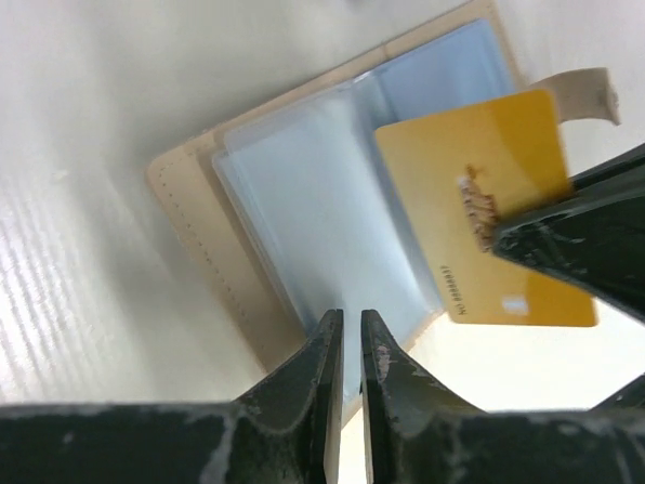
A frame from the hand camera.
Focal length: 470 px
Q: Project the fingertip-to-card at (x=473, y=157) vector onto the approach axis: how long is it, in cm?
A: 3.1
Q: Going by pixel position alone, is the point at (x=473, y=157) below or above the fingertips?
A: above
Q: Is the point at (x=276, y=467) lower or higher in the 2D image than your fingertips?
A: lower
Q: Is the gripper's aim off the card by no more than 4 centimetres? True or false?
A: false
